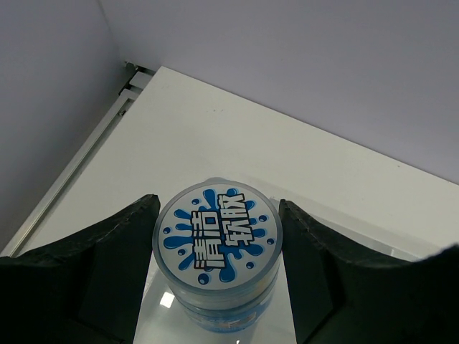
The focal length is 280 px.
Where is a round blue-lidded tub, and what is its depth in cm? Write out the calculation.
Location: (217, 236)
Opposite edges: (153, 243), (278, 265)
Span in pixels = sqrt((278 - 153)^2 + (265 - 243)^2) = 127 px
True span ≈ 5.6 cm
Depth = focal length * true span / span in pixels = 280 * 5.6 / 127 = 12.3 cm
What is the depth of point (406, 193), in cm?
27.4
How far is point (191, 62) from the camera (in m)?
0.30
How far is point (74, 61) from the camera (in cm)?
27.1
